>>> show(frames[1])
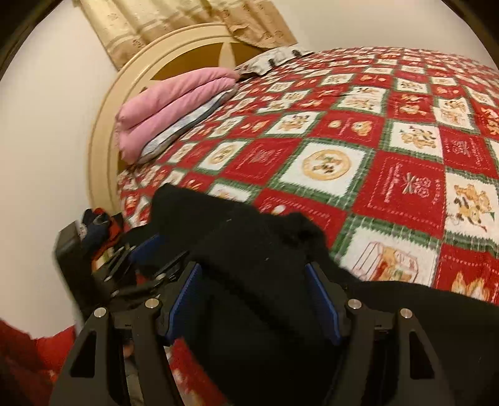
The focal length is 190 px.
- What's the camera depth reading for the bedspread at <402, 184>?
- 133 millimetres
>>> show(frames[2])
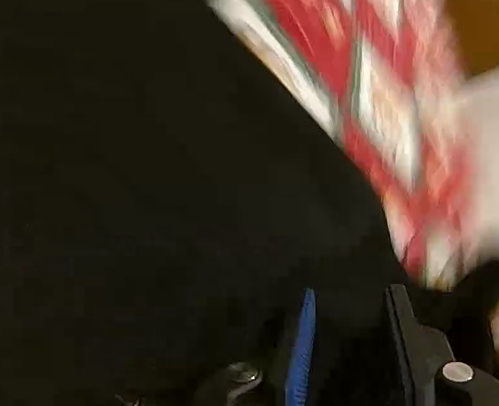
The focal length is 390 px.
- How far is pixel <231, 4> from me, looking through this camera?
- 140 millimetres
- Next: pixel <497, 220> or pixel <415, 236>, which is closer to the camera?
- Pixel <415, 236>
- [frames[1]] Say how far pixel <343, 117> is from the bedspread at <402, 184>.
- 154 millimetres
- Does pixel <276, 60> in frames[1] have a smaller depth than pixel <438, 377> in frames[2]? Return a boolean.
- False
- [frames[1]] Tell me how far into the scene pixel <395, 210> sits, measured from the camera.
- 125 millimetres
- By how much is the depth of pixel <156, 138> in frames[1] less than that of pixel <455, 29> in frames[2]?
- 1589 millimetres
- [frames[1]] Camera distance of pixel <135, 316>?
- 61 millimetres
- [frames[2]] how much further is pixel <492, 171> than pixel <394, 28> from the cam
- 1763 millimetres
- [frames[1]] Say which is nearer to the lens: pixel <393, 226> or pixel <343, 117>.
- Pixel <393, 226>
